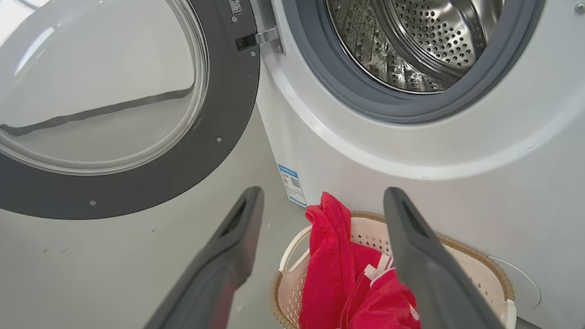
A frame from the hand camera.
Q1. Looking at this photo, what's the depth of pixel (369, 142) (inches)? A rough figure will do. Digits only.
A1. 19

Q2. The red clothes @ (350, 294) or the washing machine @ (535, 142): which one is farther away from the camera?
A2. red clothes

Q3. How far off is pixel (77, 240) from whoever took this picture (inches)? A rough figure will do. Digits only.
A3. 36

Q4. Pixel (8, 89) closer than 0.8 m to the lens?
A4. yes

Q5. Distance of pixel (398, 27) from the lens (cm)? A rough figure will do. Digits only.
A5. 71

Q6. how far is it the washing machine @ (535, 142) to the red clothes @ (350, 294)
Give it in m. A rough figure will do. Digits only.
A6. 0.34

